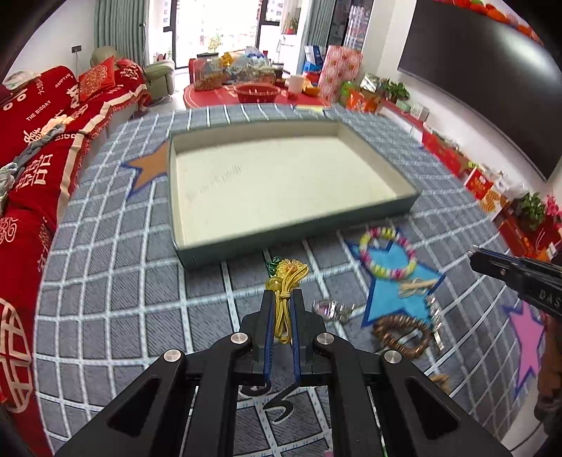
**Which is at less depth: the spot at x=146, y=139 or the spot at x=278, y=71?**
the spot at x=146, y=139

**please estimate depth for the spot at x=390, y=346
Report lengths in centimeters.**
14.2 cm

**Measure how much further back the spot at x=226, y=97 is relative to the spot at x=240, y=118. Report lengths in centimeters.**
41.5 cm

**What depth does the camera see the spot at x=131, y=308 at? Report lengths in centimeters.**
14.4 cm

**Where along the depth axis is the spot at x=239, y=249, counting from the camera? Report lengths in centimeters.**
17.7 cm

